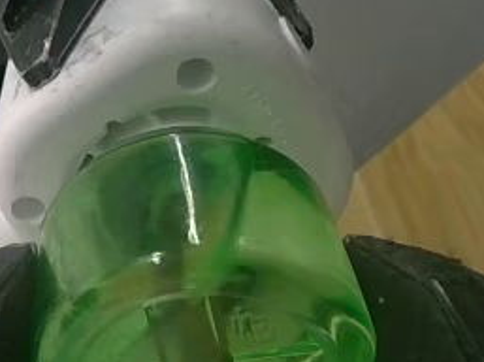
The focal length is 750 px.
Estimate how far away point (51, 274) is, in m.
0.09
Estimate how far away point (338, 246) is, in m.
0.09
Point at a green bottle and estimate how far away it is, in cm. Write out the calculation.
Position in the image: (208, 336)
Endpoints: (45, 298), (367, 315)
Span in the image = √((367 − 45)² + (315 − 298)²) = 322 px
True span ≈ 3.6 cm
Depth = focal length × true span / span in the image = 750 × 3.6 / 322 = 8.4 cm
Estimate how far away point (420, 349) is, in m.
0.08
